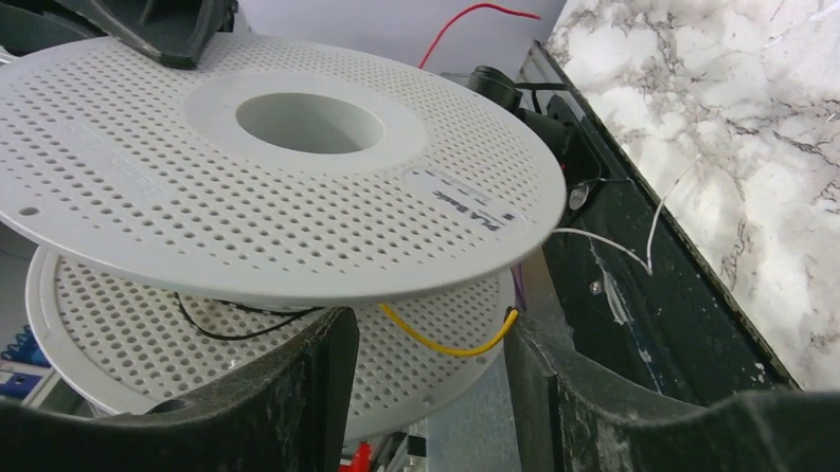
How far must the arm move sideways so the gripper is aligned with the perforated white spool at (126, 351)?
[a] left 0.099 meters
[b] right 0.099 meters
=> a
